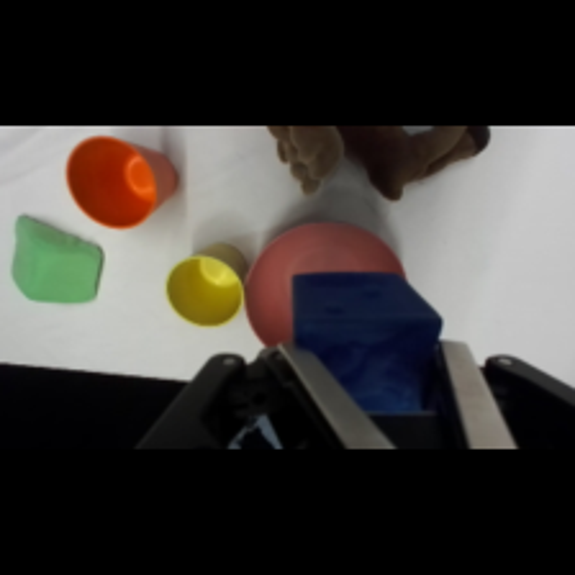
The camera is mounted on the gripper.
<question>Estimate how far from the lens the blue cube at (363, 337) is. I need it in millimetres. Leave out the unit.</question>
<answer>110</answer>
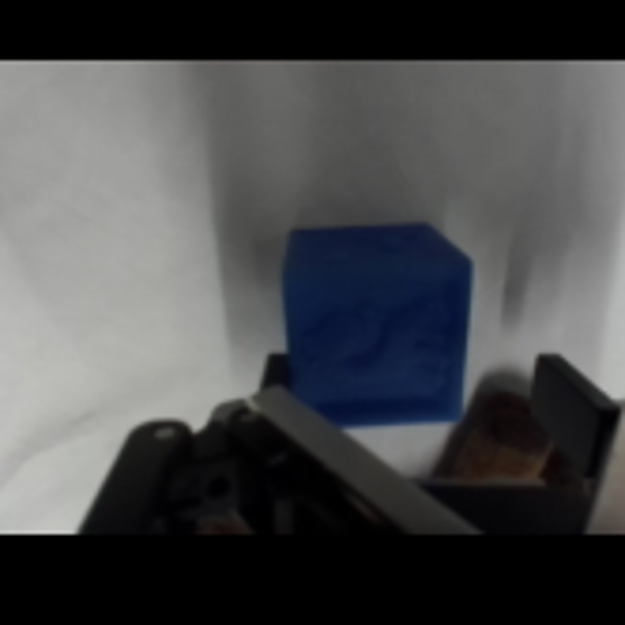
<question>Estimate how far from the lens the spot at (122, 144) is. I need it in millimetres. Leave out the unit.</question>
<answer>165</answer>
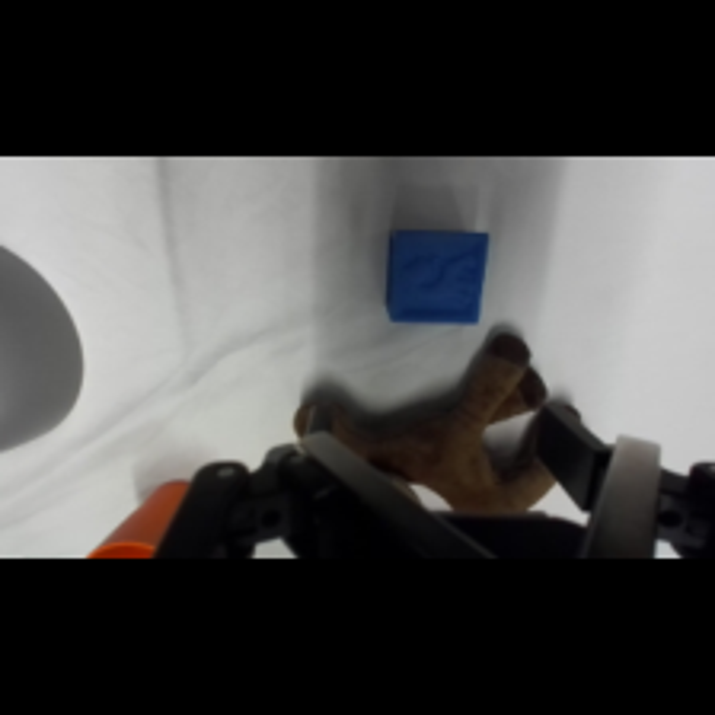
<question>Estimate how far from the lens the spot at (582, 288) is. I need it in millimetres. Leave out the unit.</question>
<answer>289</answer>
